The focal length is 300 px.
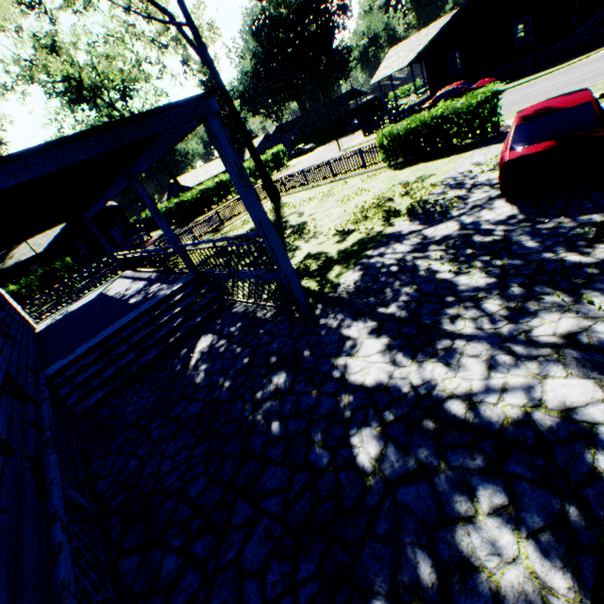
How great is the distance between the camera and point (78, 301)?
1553 centimetres

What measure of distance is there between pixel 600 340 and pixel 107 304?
14053 millimetres

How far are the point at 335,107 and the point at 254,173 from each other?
38355mm

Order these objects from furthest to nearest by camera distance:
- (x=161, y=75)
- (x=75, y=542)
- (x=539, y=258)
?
(x=161, y=75) → (x=539, y=258) → (x=75, y=542)

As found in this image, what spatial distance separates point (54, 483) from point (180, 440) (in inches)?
67.3

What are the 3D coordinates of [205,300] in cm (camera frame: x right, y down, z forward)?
(-290, -4, 905)

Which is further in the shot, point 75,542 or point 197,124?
point 197,124

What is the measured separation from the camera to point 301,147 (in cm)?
5144

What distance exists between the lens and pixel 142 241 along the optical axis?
44.4m

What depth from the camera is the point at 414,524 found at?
9.29 ft

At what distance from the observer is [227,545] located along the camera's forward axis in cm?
338

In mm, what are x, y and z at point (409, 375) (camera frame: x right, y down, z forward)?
(1519, 1037, 4281)

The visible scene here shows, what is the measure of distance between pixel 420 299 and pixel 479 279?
41.4 inches

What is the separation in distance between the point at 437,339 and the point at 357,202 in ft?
31.9

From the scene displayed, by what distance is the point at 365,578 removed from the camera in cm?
265

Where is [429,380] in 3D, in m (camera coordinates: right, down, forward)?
(1.72, 1.06, 4.06)

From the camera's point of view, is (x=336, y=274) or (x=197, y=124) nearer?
(x=197, y=124)

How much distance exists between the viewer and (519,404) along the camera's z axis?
10.9 ft

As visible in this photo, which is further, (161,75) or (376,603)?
(161,75)

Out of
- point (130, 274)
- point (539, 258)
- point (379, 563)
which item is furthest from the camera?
point (130, 274)

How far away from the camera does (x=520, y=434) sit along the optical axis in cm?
308

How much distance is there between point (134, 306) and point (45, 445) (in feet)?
19.2

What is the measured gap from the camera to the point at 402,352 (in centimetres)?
470
